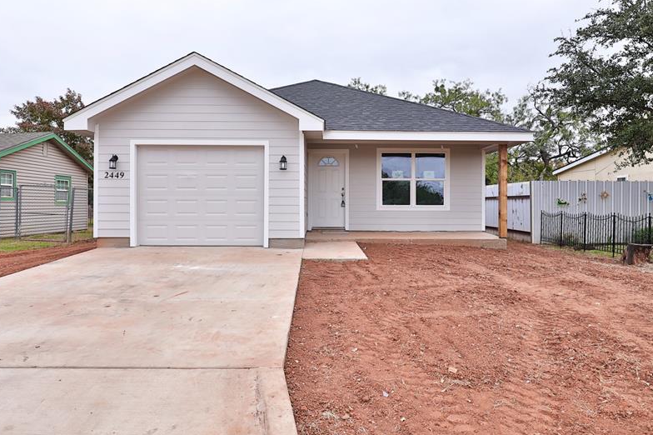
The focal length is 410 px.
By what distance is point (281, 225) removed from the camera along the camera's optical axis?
30.5ft

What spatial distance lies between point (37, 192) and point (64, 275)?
492 inches

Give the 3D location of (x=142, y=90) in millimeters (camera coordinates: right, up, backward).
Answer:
(-3856, 2665, -8612)

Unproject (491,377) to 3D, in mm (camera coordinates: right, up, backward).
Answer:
(1271, -1227, -3200)

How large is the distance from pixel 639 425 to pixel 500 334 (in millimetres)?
1562

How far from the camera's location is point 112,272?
6605 millimetres

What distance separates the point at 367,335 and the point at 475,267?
172 inches

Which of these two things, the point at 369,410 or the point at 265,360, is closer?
the point at 369,410

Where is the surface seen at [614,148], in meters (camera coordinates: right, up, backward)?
(8.35, 2.00, -11.74)

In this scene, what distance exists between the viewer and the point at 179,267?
7132 millimetres

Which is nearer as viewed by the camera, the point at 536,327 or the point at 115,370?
the point at 115,370

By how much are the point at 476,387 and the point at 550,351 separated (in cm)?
113

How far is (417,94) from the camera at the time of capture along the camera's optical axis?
112ft

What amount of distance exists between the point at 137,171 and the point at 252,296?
5512 millimetres

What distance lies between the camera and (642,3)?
34.9 feet

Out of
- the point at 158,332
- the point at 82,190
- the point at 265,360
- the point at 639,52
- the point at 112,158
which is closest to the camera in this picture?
the point at 265,360

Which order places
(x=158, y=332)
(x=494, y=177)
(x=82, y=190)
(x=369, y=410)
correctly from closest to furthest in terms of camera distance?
(x=369, y=410) < (x=158, y=332) < (x=82, y=190) < (x=494, y=177)

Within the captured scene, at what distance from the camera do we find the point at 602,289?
6.10m

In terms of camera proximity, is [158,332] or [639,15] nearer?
[158,332]

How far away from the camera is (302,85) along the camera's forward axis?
14864 millimetres

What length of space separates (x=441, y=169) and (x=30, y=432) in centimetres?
1086

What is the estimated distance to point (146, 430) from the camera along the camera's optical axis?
2.40m

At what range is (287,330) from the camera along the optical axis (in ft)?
13.0
